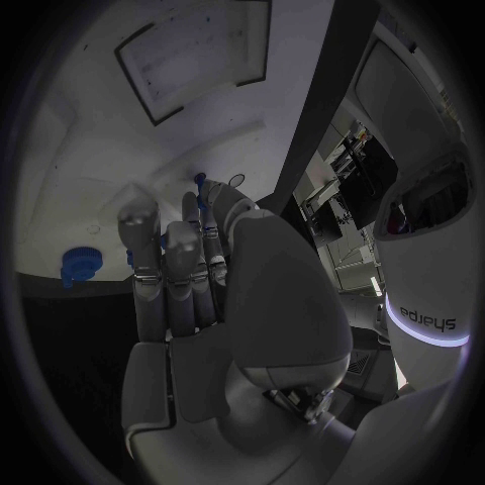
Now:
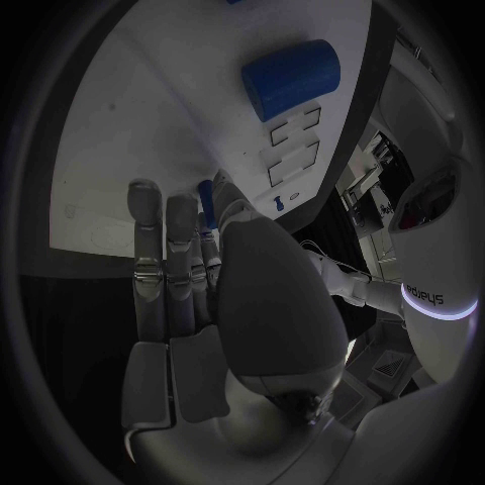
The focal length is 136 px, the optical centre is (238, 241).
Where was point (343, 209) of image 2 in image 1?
[301, 219]
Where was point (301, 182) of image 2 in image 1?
[246, 153]
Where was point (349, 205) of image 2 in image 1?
[307, 216]
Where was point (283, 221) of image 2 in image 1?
hidden
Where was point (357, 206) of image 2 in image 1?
[315, 217]
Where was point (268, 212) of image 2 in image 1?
hidden
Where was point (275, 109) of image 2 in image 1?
moved
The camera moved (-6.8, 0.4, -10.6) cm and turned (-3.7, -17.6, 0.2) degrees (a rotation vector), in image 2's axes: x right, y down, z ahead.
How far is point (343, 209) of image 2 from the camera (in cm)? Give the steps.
Match in image 1: (301, 219)
Lens distortion: too large to triangulate
Depth: about 111.9 cm
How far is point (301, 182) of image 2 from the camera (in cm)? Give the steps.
Match in image 1: (246, 153)
Lens distortion: too large to triangulate
Depth: about 22.4 cm
